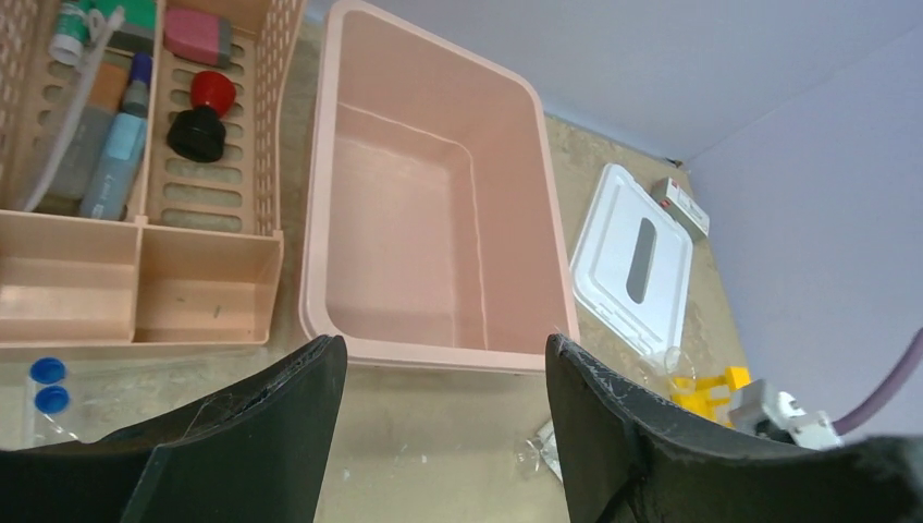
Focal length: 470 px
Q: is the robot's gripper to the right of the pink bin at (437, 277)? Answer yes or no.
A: Yes
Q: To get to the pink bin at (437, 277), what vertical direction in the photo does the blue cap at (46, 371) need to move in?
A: up
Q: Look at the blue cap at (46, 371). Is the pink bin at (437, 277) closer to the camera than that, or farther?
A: farther
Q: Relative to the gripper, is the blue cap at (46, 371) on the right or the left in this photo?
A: left
